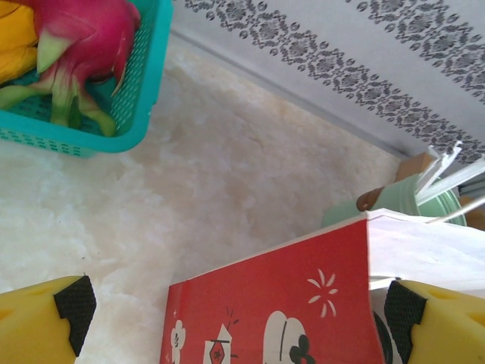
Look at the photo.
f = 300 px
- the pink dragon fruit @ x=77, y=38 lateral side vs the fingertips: Left.
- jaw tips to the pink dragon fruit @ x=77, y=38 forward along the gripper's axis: 24.4 cm.
